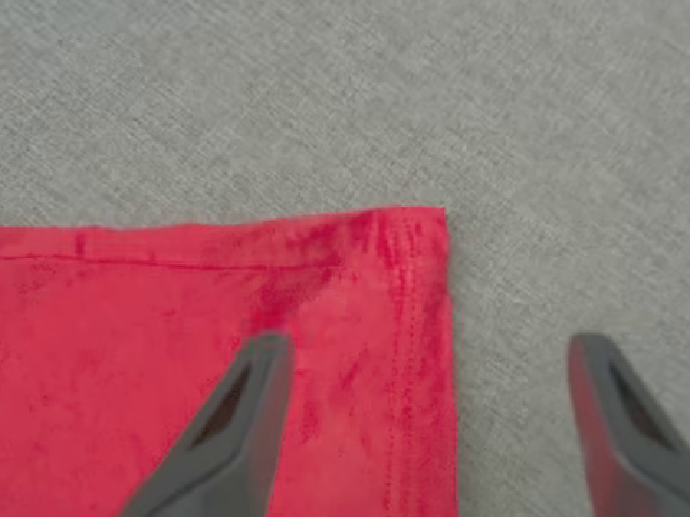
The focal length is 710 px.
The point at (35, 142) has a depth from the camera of 22.6 centimeters.
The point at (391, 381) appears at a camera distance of 19.9 centimeters.
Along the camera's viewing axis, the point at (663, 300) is 20.3 centimeters out.
